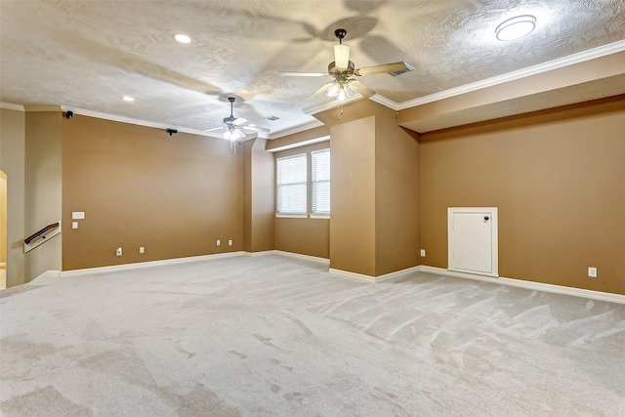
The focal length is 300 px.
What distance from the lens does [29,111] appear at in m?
5.17

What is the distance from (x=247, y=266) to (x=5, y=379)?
4.23 m

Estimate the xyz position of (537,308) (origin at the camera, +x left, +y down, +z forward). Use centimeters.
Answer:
(-270, 119, 360)

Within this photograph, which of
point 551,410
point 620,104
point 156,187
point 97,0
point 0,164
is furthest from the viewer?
point 156,187

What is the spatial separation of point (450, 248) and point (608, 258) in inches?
79.2

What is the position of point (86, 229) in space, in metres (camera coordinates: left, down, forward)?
(4.19, 0.40, 5.58)

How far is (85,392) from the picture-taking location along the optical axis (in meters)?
2.01

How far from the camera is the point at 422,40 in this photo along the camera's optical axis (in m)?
3.16

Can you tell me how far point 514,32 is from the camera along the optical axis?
2900mm

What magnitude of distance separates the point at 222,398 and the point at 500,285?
4404 millimetres

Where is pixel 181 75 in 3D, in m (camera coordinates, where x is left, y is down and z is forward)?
(1.76, -1.78, 4.04)

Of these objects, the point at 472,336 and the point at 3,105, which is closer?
the point at 472,336

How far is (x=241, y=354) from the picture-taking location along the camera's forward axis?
2.52 meters

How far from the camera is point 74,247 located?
17.9ft

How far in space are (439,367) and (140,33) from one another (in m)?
4.11

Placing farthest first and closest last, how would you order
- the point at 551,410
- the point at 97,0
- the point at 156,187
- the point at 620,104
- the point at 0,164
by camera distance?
the point at 156,187 > the point at 0,164 > the point at 620,104 > the point at 97,0 > the point at 551,410

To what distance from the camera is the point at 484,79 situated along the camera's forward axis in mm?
4082

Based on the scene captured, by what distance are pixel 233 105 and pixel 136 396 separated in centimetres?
447

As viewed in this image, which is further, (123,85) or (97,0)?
(123,85)

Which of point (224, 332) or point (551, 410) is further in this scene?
point (224, 332)

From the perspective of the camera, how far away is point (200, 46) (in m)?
3.29

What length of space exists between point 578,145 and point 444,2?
3060 mm

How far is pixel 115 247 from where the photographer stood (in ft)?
19.3
